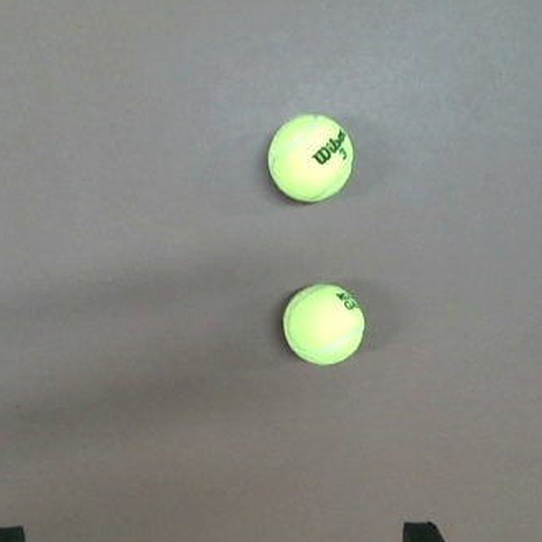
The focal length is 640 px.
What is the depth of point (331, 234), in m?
0.561
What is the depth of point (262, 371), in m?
0.585
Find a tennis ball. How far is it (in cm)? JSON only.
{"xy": [310, 152], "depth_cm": 48.6}
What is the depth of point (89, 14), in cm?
52.7
